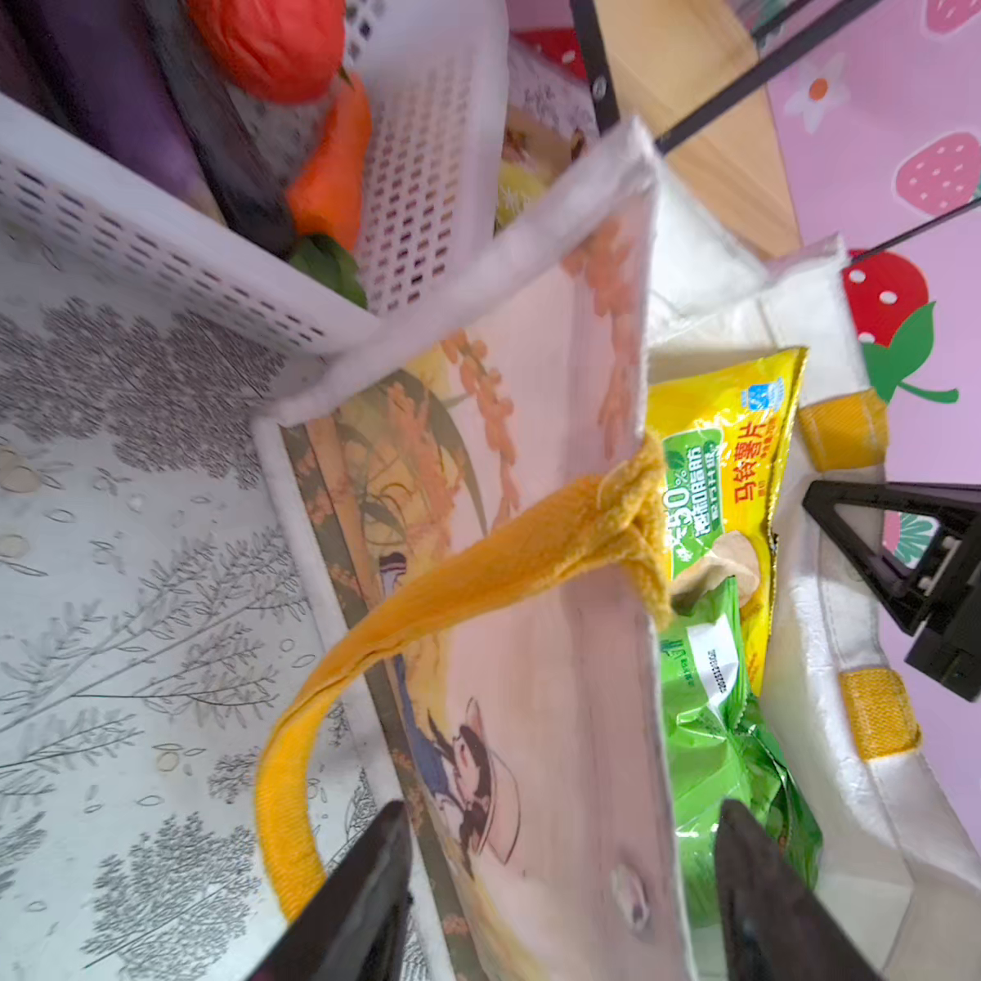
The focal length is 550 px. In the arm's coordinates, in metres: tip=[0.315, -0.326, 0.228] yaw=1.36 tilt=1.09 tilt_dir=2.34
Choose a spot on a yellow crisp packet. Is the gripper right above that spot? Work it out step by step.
Yellow crisp packet: pixel (723, 414)
Going straight down, the gripper lands at: (182, 776)
Error right in the image ~ 0.109 m
Error up in the image ~ 0.129 m
Image right, in the arm's axes = (cos(yaw), sin(yaw)) = (cos(1.36), sin(1.36)) = (0.209, 0.978)
Image up, in the arm's axes = (-sin(yaw), cos(yaw)) = (-0.978, 0.209)
Move = error right * image right + error up * image up = 0.109 * (0.209, 0.978) + 0.129 * (-0.978, 0.209) = (-0.103, 0.134) m
Goal = tip + move = (0.315, -0.326) + (-0.103, 0.134) = (0.212, -0.192) m
Length of the move = sqrt((-0.103)**2 + 0.134**2) = 0.169 m
Lined up (within 0.02 m)? 0.169 >= 0.02, so no
